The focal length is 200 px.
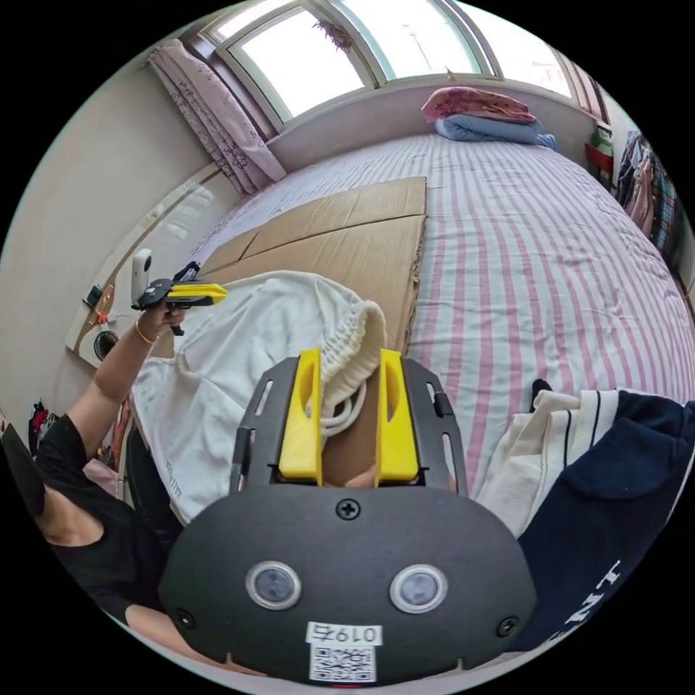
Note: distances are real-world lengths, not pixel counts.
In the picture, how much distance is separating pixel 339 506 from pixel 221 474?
0.387m

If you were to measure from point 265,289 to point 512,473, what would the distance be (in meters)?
0.695

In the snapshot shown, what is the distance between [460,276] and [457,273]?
0.011 meters

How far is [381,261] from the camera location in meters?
0.450

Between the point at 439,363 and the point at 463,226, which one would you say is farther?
the point at 463,226

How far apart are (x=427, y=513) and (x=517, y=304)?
1.360 feet

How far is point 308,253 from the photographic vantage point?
623 mm

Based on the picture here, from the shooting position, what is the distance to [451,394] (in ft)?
0.900

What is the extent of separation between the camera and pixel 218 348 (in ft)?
1.636

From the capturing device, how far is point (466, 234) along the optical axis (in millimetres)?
424

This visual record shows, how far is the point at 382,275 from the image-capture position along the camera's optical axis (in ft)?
1.393

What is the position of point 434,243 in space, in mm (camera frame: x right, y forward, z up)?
(224, 450, 279)

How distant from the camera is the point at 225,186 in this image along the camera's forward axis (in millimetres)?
1847

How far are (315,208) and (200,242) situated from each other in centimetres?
195.1

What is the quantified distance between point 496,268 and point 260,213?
5.537 feet

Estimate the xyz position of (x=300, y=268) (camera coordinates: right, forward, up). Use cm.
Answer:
(-14.3, 59.8, 26.7)

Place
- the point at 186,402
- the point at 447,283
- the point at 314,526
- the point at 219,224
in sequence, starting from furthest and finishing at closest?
1. the point at 219,224
2. the point at 186,402
3. the point at 447,283
4. the point at 314,526

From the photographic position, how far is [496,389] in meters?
0.259

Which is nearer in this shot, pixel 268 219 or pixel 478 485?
pixel 478 485

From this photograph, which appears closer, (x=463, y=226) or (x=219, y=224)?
(x=463, y=226)

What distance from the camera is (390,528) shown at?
40 mm

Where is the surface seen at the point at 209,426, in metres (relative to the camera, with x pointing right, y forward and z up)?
(-0.306, 0.382, -0.162)

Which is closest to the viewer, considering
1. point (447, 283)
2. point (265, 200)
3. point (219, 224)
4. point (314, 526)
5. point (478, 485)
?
point (314, 526)
